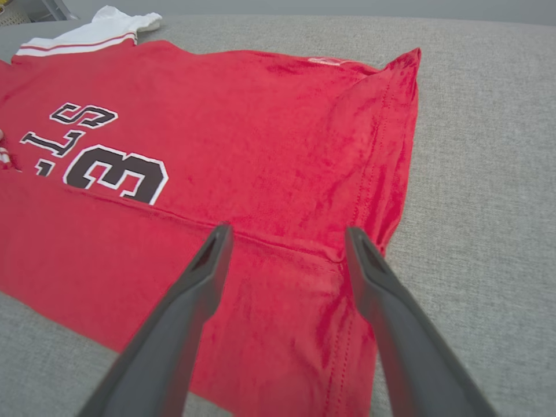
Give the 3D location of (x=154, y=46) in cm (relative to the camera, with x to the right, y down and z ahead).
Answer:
(-12.1, -15.9, 27.4)

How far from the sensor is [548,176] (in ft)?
0.545

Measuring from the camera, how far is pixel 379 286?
7.9cm

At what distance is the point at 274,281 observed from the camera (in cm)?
15.3

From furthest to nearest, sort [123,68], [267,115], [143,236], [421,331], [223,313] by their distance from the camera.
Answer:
[123,68] > [267,115] > [143,236] > [223,313] > [421,331]

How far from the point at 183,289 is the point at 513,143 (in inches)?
8.49

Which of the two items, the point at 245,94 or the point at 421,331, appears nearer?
the point at 421,331

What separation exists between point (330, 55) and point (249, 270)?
203 mm

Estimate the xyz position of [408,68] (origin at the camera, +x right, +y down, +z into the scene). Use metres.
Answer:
(0.097, -0.105, 0.210)

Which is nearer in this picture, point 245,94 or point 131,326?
point 131,326

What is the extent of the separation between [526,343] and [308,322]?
103 mm

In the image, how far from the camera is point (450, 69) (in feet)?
0.733

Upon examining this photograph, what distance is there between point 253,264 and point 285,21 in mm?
273

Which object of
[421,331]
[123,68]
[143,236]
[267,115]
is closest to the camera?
[421,331]

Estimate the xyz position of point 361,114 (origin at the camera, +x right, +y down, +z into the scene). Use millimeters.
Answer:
(58, -66, 198)

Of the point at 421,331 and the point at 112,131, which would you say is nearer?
the point at 421,331

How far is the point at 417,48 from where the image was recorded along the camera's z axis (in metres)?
0.228

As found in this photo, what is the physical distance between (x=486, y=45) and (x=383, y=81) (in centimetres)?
12.0

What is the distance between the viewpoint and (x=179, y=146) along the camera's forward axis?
20.8 centimetres

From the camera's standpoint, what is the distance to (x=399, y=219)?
0.159 meters

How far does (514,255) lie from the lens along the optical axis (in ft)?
0.484

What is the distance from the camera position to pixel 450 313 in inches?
5.47

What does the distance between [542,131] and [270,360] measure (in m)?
0.223
